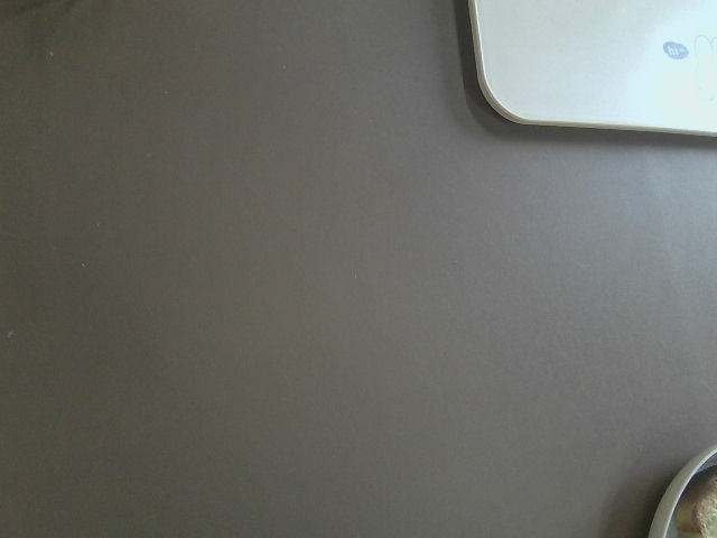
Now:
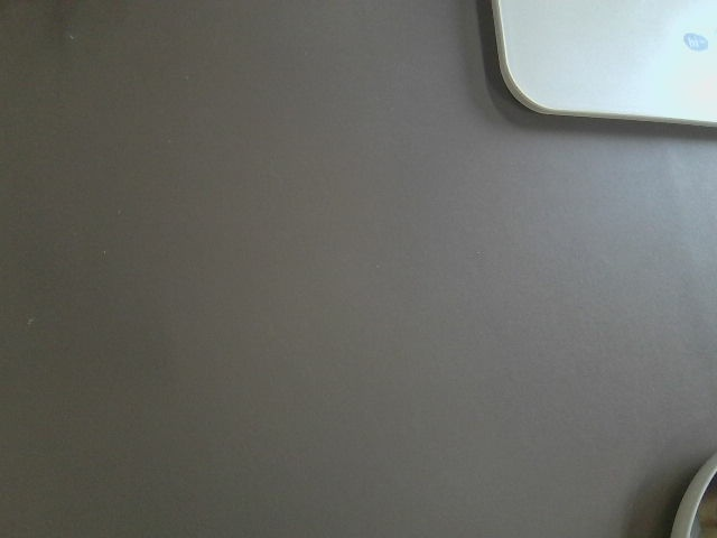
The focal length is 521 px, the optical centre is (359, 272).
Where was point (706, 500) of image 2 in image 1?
[681, 505]
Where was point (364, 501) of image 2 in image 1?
[341, 508]
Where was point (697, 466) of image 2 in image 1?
[674, 472]
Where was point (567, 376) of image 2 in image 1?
[544, 383]
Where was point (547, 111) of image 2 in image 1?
[524, 121]
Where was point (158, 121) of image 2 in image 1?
[137, 135]
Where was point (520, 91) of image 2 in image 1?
[497, 101]
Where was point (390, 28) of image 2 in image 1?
[368, 41]
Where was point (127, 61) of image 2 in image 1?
[106, 76]
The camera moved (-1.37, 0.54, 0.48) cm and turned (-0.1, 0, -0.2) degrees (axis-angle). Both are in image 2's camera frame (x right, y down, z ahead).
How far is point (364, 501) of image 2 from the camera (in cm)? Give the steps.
Same point in image 1: (341, 508)
Lens distortion: small
With the camera's turn undone = (341, 508) rotated by (0.1, 0, 0.2) degrees = (340, 507)
Disparity in x = 340 − 364 = -24 px
Pixels from centre = 340 − 359 = -19 px
Depth = (focal length × move right − pixels from centre × move ahead) ÷ disparity = (521 × (-1.37) − (-19) × 0.48) ÷ (-24) = (-713.77 − (-9.12)) ÷ (-24) = -704.65 ÷ (-24) = 29.4 cm
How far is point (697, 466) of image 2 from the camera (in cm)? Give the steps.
Same point in image 1: (674, 472)
Lens distortion: small
With the camera's turn undone = (674, 472) rotated by (0.1, 0, 0.2) degrees = (673, 472)
Disparity in x = 673 − 697 = -24 px
Pixels from centre = 673 − 359 = 314 px
Depth = (focal length × move right − pixels from centre × move ahead) ÷ disparity = (521 × (-1.37) − 314 × 0.48) ÷ (-24) = (-713.77 − 150.72) ÷ (-24) = -864.49 ÷ (-24) = 36.0 cm
